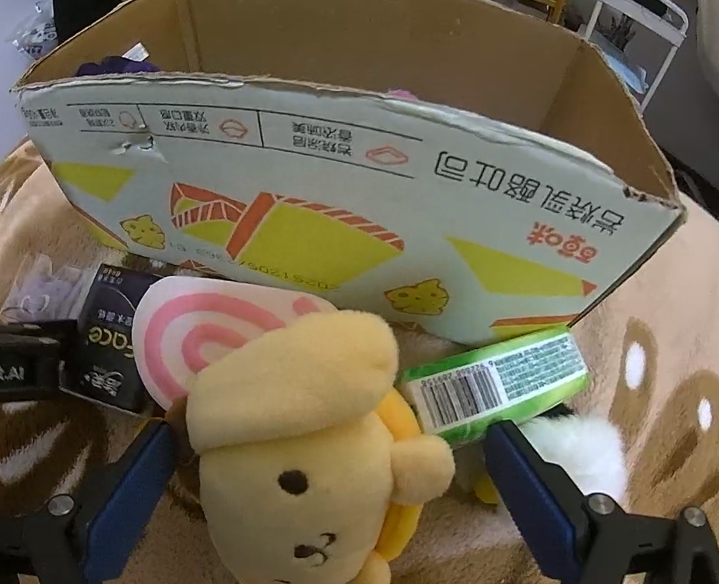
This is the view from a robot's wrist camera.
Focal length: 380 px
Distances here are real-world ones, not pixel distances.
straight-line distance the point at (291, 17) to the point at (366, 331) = 20.1 cm
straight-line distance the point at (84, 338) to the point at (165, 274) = 5.7 cm
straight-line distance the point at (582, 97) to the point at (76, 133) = 23.0 cm
